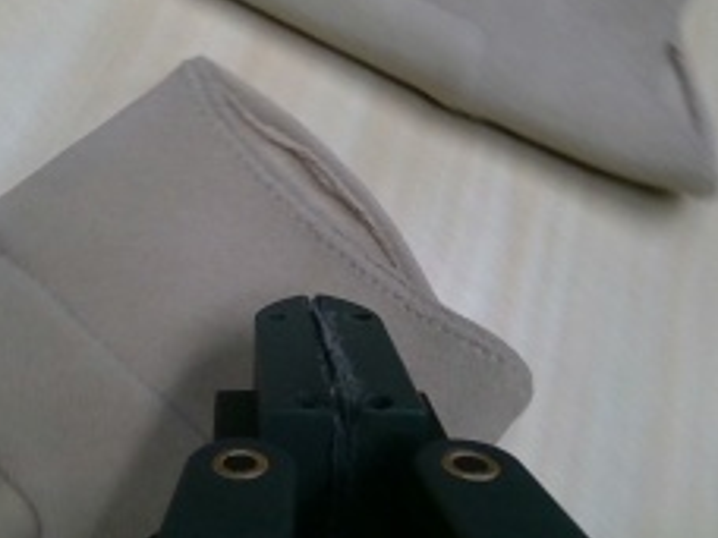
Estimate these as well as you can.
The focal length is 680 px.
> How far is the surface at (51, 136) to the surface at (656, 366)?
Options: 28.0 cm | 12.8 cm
12.8 cm
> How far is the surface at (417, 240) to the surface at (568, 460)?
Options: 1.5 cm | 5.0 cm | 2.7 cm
5.0 cm
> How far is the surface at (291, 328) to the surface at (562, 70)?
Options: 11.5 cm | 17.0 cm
11.5 cm
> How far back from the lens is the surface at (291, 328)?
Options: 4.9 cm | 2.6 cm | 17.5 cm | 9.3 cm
9.3 cm
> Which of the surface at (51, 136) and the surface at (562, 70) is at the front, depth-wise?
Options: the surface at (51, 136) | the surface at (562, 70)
the surface at (51, 136)
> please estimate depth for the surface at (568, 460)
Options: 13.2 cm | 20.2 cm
13.2 cm
